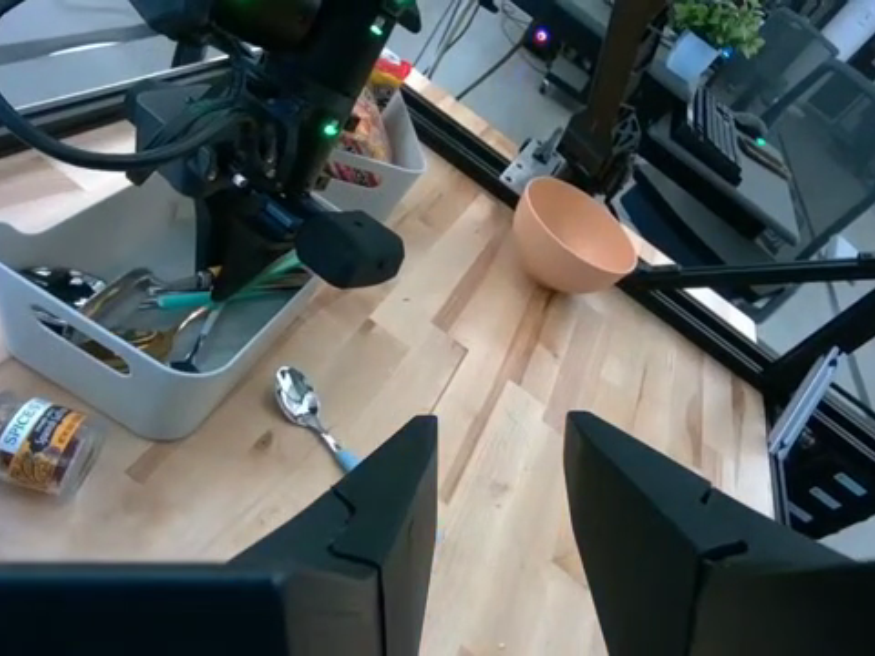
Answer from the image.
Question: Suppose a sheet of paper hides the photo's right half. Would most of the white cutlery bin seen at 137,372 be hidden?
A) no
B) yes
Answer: A) no

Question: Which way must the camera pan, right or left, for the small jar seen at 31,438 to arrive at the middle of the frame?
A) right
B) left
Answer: B) left

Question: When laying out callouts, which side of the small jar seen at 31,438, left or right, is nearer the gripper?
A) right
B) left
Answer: A) right

